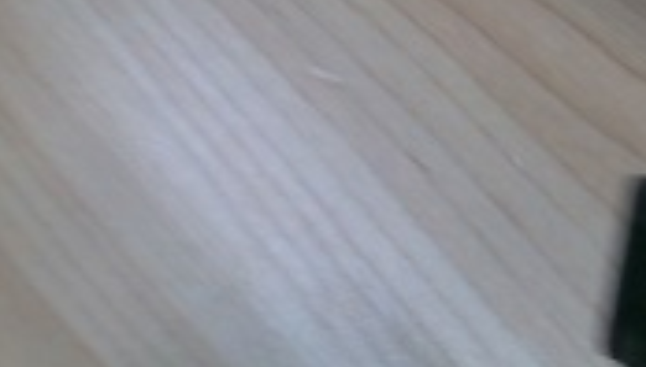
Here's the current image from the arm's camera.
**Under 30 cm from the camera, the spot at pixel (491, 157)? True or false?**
true

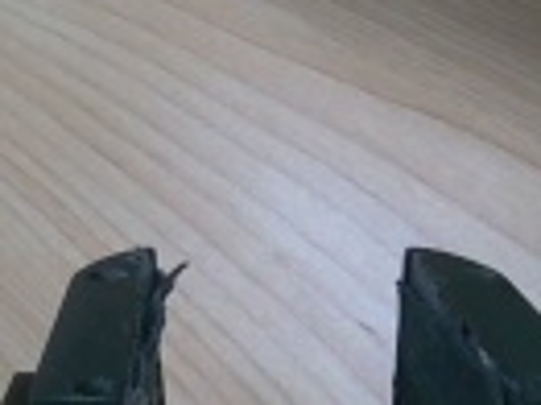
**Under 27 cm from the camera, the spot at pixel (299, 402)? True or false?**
true

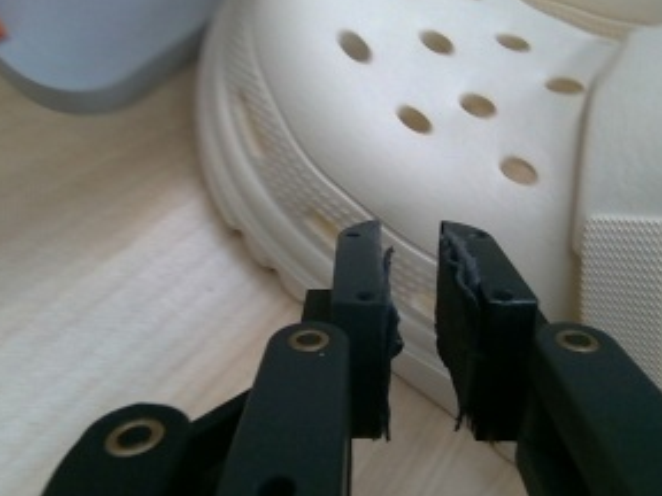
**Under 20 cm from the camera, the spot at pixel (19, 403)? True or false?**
true

